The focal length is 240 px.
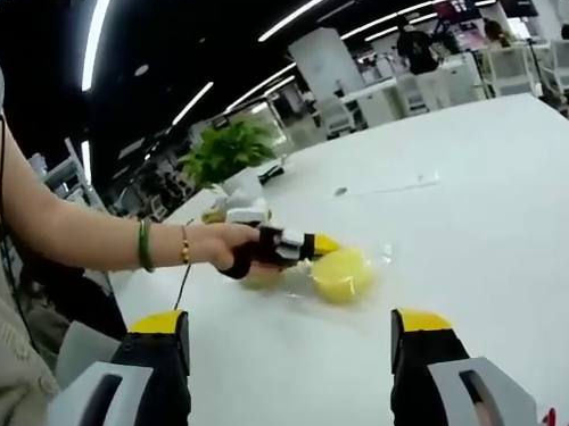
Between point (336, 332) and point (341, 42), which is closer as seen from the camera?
point (336, 332)

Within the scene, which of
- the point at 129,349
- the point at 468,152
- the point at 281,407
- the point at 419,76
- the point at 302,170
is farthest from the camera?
the point at 419,76

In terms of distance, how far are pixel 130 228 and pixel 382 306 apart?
34.6 cm

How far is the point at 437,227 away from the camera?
1.046 feet

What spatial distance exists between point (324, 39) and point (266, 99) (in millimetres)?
2146

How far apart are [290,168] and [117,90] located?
3712mm

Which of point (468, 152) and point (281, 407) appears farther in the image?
point (468, 152)

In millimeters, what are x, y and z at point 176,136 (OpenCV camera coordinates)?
(-2716, -1908, 5430)

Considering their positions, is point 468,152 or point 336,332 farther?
point 468,152

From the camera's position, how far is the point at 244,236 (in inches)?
13.69

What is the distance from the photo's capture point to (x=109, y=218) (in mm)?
276

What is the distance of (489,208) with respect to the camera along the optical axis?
0.274m

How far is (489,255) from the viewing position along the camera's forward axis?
219mm

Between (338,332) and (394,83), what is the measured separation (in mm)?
3392

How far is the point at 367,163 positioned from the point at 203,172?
59.2cm

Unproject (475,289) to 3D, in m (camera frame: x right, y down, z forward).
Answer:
(0.216, 0.088, 0.200)

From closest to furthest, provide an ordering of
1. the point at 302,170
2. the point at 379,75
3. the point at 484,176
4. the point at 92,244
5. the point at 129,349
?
the point at 129,349 < the point at 92,244 < the point at 484,176 < the point at 302,170 < the point at 379,75

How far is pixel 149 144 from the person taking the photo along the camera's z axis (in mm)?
5224

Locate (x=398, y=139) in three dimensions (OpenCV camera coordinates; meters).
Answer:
(0.390, -0.252, 0.729)

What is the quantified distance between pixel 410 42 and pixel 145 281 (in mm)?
3012

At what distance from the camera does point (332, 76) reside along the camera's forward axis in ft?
16.486

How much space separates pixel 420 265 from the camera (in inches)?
11.12

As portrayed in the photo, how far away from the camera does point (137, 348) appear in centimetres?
7.0
